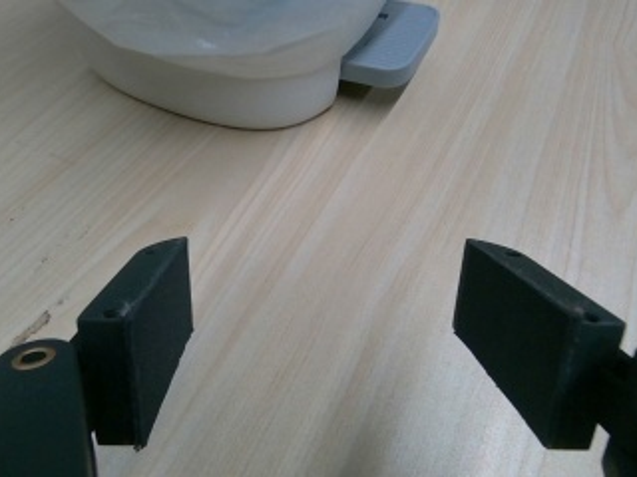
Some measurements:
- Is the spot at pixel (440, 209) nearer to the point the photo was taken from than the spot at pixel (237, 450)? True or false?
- false
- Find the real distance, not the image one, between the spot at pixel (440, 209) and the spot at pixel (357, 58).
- roughly 89mm
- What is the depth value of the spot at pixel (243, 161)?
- It's roughly 220mm from the lens.
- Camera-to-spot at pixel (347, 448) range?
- I'd say 143mm.
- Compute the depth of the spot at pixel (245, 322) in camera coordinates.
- It's about 168mm away.
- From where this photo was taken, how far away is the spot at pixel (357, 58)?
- Approximately 222mm.
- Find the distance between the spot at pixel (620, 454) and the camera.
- I'd estimate 70mm.
